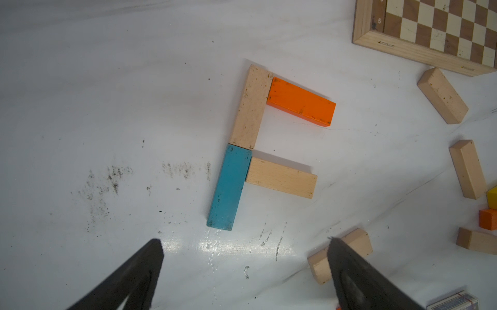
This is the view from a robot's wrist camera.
Which would be closer to the fingertips, the orange block located at (289,98) or the teal block located at (237,156)?
Answer: The teal block
